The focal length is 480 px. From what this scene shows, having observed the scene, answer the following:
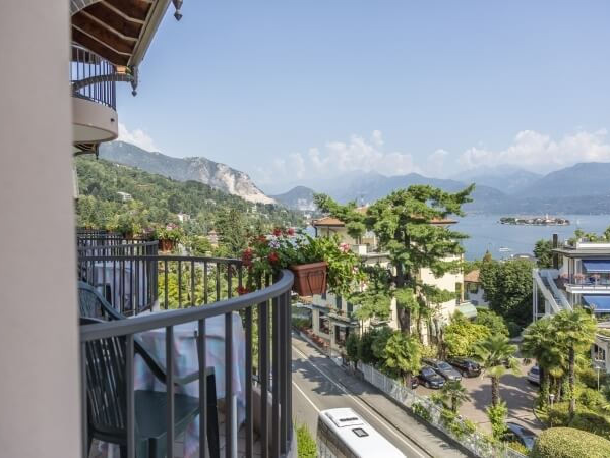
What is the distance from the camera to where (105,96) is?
6379 mm

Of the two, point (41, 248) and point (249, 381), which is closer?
point (41, 248)

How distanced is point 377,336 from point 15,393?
20698 mm

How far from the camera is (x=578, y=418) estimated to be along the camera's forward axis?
592 inches

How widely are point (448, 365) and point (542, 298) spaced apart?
12.9 metres

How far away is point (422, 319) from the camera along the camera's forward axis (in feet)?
82.0

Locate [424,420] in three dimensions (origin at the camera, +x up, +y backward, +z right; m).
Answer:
(-6.65, -16.52, 4.15)

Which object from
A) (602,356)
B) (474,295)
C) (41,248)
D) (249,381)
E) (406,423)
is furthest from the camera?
(474,295)

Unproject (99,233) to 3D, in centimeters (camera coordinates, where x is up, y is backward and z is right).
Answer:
(-9, -904, -386)

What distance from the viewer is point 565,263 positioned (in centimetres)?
2850

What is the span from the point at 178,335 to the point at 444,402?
1628cm

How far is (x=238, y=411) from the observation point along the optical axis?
232 centimetres

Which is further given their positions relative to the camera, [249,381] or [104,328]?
[249,381]

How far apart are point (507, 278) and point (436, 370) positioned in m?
14.1

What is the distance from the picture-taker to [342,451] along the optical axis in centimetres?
1219

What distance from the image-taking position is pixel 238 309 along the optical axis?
1524mm

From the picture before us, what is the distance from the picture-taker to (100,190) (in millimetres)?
57714

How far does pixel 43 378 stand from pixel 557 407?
62.5ft

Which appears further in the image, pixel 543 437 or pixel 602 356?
pixel 602 356

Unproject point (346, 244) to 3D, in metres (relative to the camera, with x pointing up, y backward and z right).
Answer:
(-0.12, -3.60, 0.31)

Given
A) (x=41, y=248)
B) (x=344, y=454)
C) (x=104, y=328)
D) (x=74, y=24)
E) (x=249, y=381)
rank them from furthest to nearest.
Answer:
(x=344, y=454)
(x=74, y=24)
(x=249, y=381)
(x=104, y=328)
(x=41, y=248)

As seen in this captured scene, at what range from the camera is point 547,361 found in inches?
697

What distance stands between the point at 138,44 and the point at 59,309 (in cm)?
533
